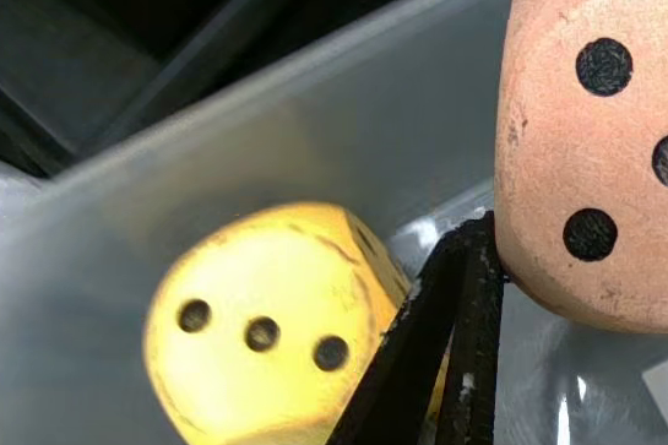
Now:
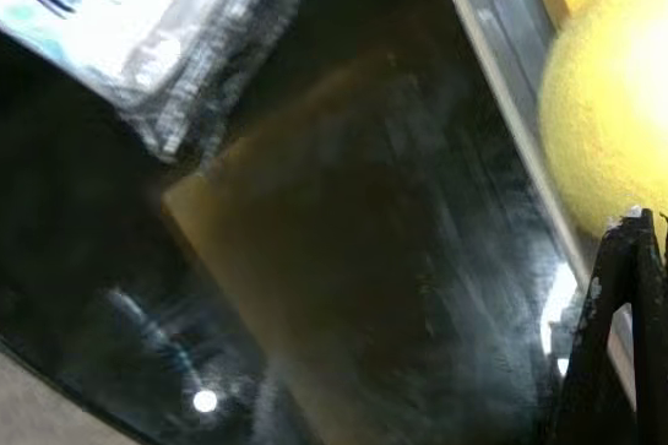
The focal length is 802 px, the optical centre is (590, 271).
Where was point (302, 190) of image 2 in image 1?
out of view
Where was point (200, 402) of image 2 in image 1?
out of view
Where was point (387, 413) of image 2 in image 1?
out of view
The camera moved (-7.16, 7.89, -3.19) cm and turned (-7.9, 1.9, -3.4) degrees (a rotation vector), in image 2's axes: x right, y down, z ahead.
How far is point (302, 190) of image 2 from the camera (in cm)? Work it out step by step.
In image 1: out of view, so can't triangulate
Estimated depth ≈ 24.4 cm
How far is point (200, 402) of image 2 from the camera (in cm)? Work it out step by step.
In image 1: out of view, so can't triangulate
Estimated depth ≈ 23.8 cm
